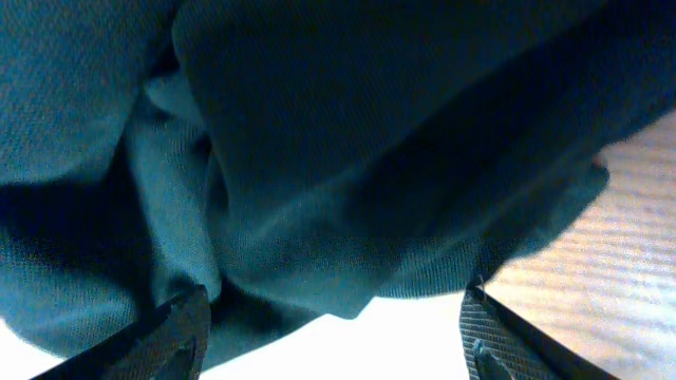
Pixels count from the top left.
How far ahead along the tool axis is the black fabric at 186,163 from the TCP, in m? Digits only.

0.016

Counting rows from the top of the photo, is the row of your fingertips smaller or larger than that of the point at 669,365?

smaller

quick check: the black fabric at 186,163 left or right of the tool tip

left

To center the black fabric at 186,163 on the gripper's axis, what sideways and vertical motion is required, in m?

left 0.040, up 0.039

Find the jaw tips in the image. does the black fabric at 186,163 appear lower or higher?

higher

